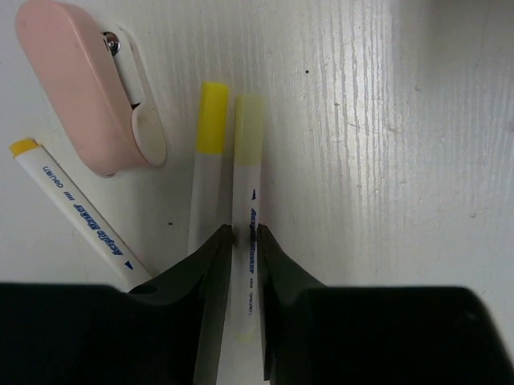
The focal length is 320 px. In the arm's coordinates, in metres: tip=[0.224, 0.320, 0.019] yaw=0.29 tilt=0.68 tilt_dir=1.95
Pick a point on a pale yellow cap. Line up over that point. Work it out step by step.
Pale yellow cap: at (247, 152)
Going straight down, the gripper lands at: (244, 229)
Gap right in the image ~ 0.001 m
Gap up in the image ~ 0.037 m
Image right, in the arm's axes = (cos(yaw), sin(yaw)) = (cos(0.29), sin(0.29)) = (0.958, 0.286)
Image up, in the arm's axes = (-sin(yaw), cos(yaw)) = (-0.286, 0.958)
Move = gap right * image right + gap up * image up = 0.001 * (0.958, 0.286) + 0.037 * (-0.286, 0.958) = (-0.010, 0.036) m
New position = tip + move = (0.224, 0.320) + (-0.010, 0.036) = (0.214, 0.356) m
Distance to move = sqrt((-0.010)**2 + 0.036**2) = 0.037 m
Lined up already (within 0.02 m)? 0.037 >= 0.02, so no
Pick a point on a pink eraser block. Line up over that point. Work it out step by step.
Pink eraser block: at (76, 88)
Going straight down, the gripper lands at: (244, 229)
Gap right in the image ~ -0.057 m
Gap up in the image ~ 0.062 m
Image right, in the arm's axes = (cos(yaw), sin(yaw)) = (cos(0.29), sin(0.29)) = (0.958, 0.286)
Image up, in the arm's axes = (-sin(yaw), cos(yaw)) = (-0.286, 0.958)
Move = gap right * image right + gap up * image up = -0.057 * (0.958, 0.286) + 0.062 * (-0.286, 0.958) = (-0.072, 0.043) m
New position = tip + move = (0.224, 0.320) + (-0.072, 0.043) = (0.152, 0.363) m
Distance to move = sqrt((-0.072)**2 + 0.043**2) = 0.084 m
Lined up already (within 0.02 m)? 0.084 >= 0.02, so no
